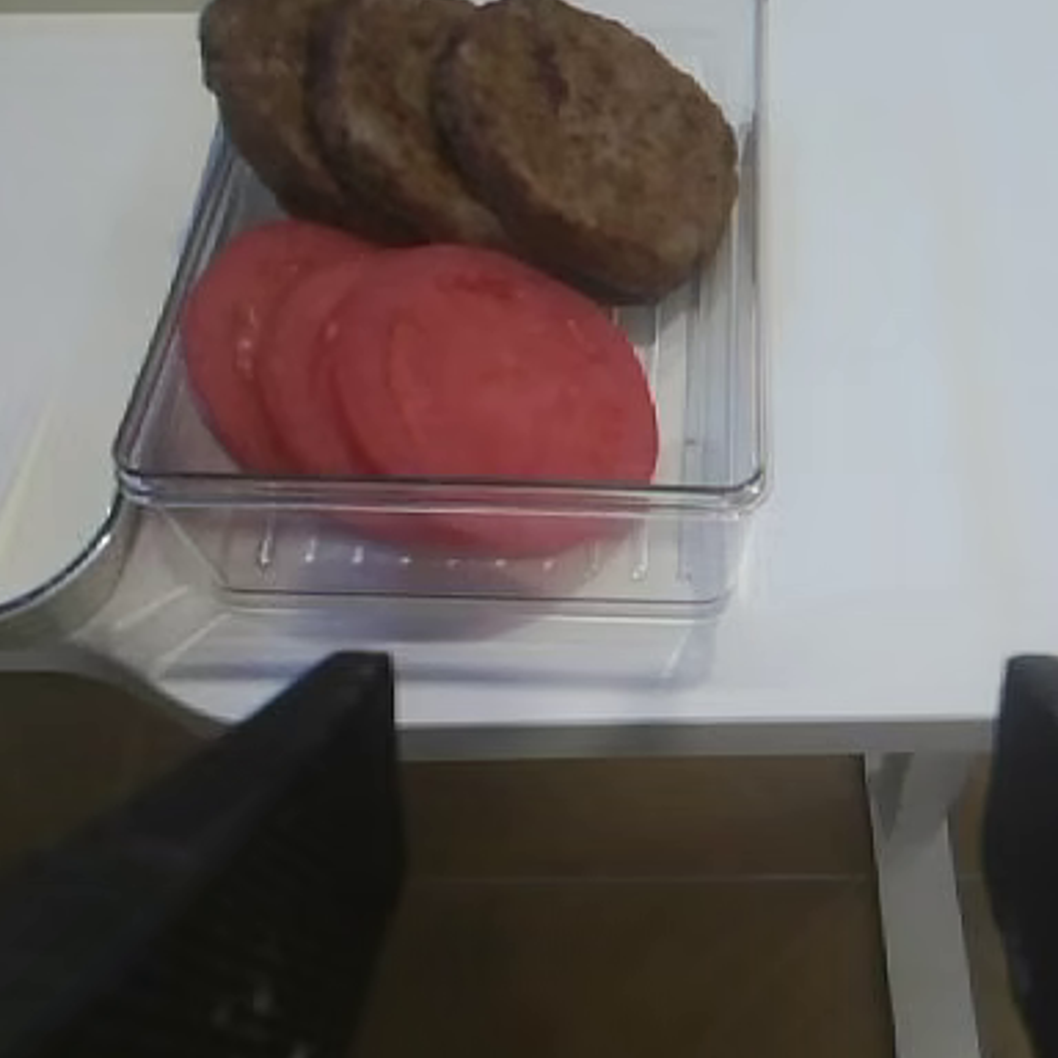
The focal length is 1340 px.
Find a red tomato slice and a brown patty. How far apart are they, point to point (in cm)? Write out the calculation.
Red tomato slice: at (238, 290), depth ≈ 30.5 cm
Brown patty: at (599, 152), depth ≈ 35.1 cm
Gap across the image ≈ 8.9 cm
Depth gap = 35.1 − 30.5 = 4.6 cm
Distance = √(gap across the image² + depth gap²) = √(8.9² + 4.6²) = 10.0 cm
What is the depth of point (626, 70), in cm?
37.2
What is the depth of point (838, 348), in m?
0.362
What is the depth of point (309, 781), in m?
0.096
